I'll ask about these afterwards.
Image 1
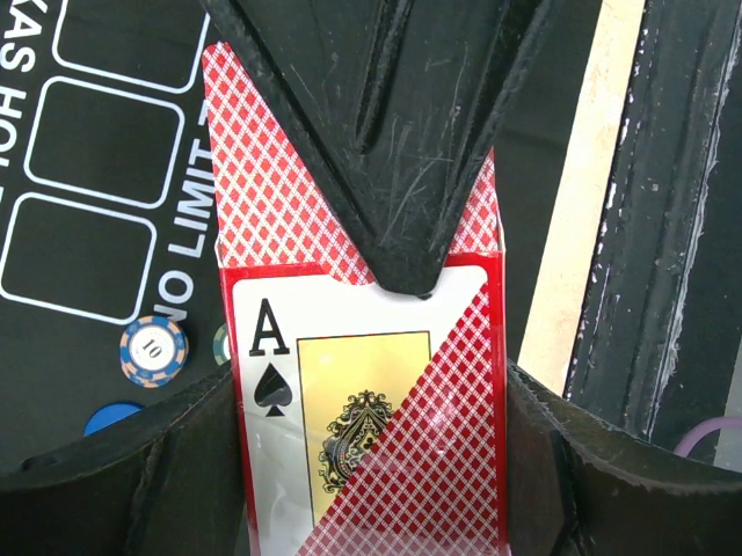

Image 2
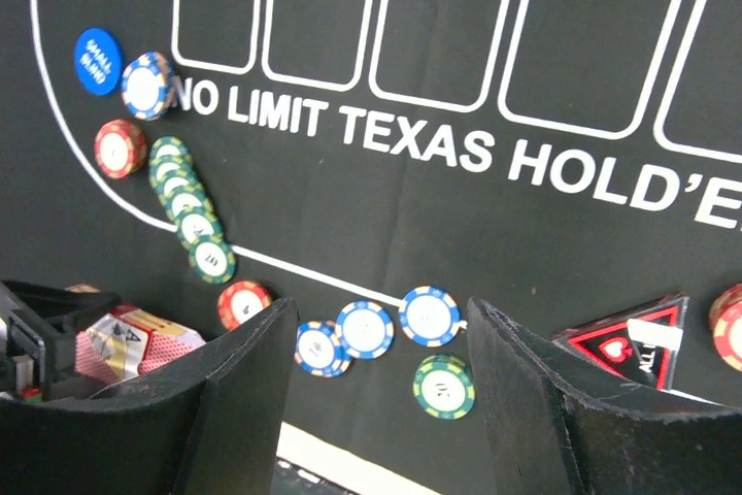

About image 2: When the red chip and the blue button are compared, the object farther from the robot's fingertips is the blue button.
